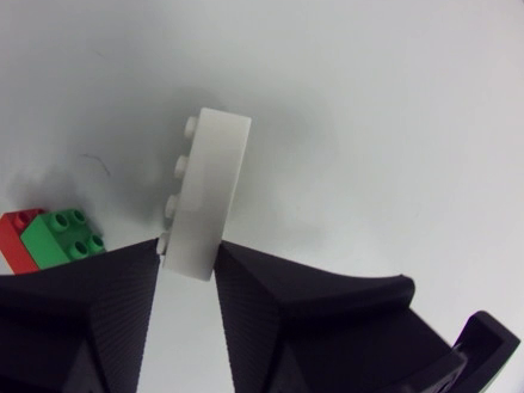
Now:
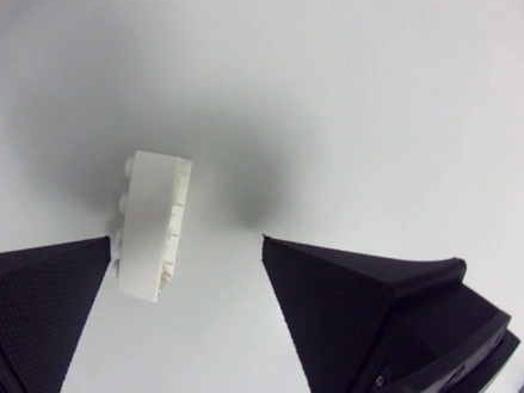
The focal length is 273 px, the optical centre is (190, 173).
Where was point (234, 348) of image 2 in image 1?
out of view
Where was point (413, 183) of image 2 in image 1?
out of view
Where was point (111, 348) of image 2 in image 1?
out of view
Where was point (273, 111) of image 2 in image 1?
out of view
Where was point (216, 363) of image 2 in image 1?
out of view
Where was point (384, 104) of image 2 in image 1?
out of view
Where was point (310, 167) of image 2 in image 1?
out of view
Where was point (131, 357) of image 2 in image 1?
out of view
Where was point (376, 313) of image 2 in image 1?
on the gripper
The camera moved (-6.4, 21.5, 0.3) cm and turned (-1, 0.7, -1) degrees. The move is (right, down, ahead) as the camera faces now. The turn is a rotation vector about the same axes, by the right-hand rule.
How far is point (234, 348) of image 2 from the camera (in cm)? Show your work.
Same point in image 1: out of view, so can't triangulate
Estimated depth ~ 13.4 cm
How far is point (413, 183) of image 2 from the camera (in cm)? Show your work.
Same point in image 1: out of view, so can't triangulate
Estimated depth ~ 11.7 cm
